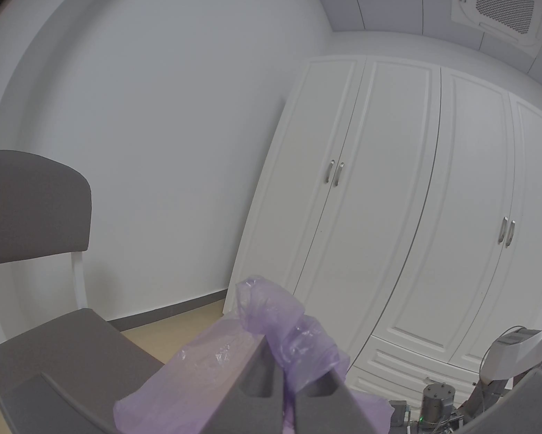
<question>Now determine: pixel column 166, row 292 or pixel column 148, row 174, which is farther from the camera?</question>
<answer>Pixel column 166, row 292.</answer>
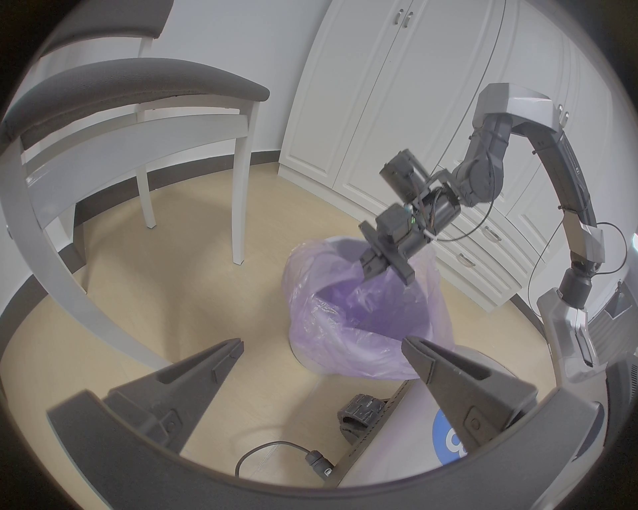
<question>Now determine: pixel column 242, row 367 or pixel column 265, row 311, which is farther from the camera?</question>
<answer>Pixel column 265, row 311.</answer>
